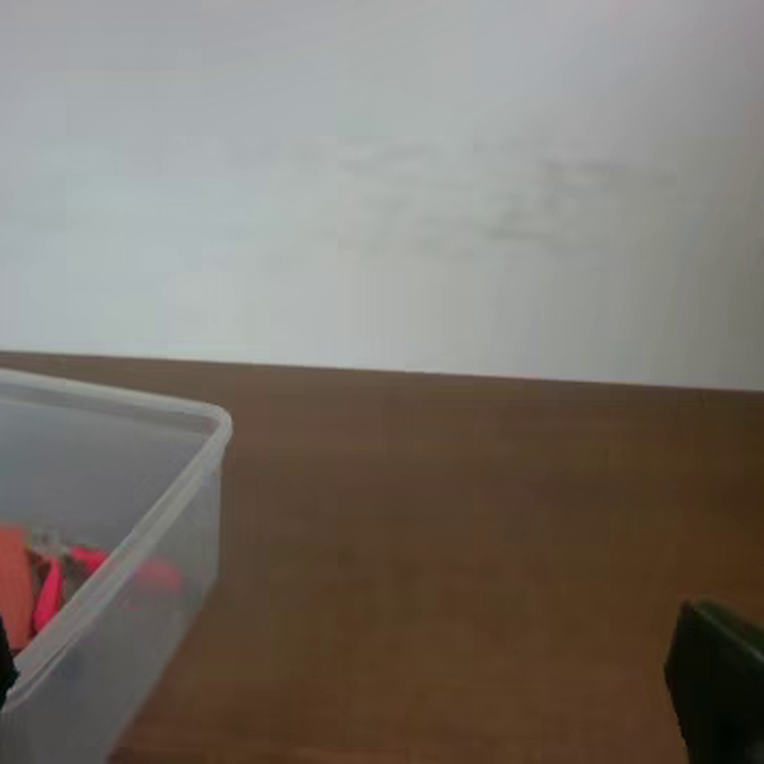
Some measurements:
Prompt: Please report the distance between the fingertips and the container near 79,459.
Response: Roughly 30.9 cm.

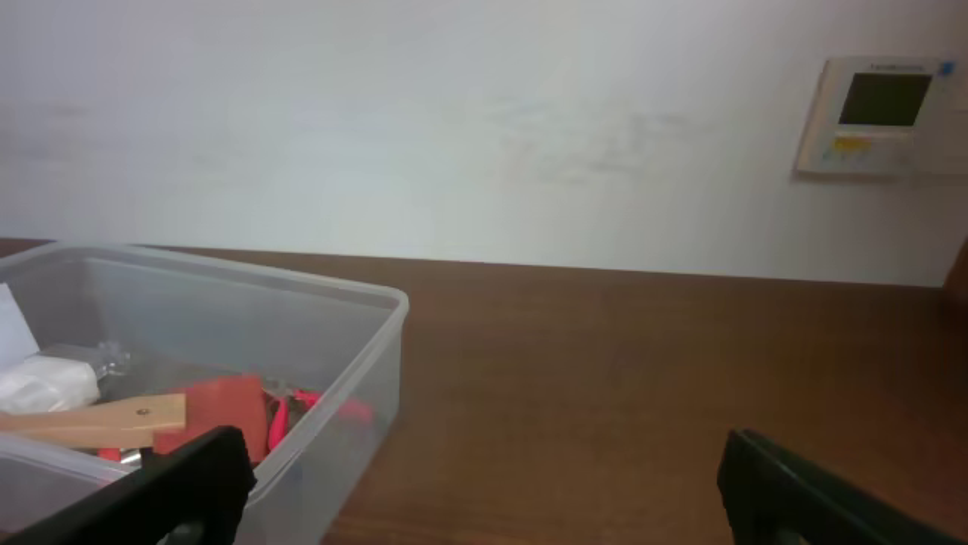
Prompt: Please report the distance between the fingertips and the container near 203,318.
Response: Roughly 37.8 cm.

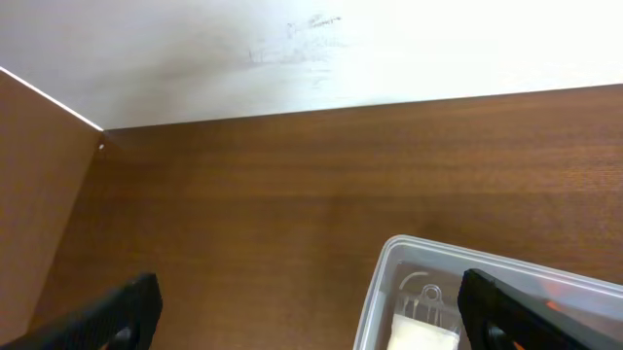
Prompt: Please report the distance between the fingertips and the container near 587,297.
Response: Roughly 38.9 cm.

